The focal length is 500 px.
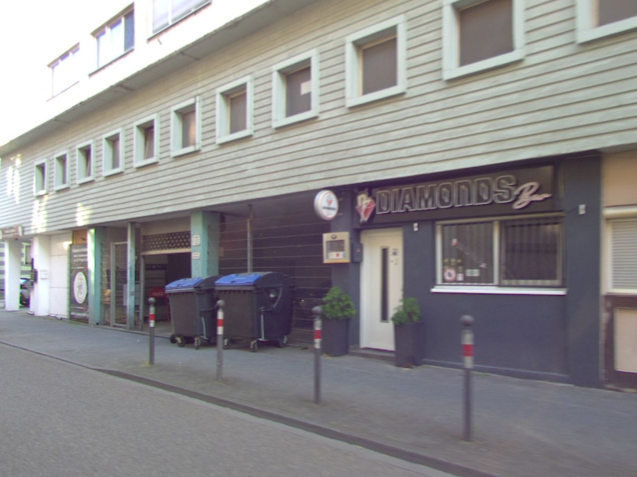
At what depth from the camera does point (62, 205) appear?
17319 millimetres

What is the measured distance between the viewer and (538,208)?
6.50 m

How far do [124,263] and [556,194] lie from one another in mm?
13942

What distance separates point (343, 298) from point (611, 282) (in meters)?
4.24

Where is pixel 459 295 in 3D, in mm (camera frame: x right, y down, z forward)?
(2106, 830, 7325)

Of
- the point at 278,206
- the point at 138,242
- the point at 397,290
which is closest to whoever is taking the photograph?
the point at 397,290

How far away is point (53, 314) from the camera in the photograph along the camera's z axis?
1923 centimetres

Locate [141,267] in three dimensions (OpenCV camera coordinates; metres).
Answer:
(-5.09, 0.83, 15.16)

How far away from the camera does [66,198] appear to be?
17140 millimetres

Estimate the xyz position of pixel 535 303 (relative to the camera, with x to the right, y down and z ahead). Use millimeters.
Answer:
(2927, 848, 6515)

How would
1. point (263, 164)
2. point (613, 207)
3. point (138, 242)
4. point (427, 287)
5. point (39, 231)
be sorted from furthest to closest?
point (39, 231) → point (138, 242) → point (263, 164) → point (427, 287) → point (613, 207)

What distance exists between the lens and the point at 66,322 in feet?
56.5

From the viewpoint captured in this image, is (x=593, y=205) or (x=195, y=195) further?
(x=195, y=195)

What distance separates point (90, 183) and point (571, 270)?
14.1m

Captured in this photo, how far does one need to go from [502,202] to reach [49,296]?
17.9 m

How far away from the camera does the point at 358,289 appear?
8872mm

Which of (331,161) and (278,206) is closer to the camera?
(331,161)

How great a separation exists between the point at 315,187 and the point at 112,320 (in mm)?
9603

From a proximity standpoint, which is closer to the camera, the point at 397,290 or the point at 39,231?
the point at 397,290

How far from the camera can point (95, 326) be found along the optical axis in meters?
16.1

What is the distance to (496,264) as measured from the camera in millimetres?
7045

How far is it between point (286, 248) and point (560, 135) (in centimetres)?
1954

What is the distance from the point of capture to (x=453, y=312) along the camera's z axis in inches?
290
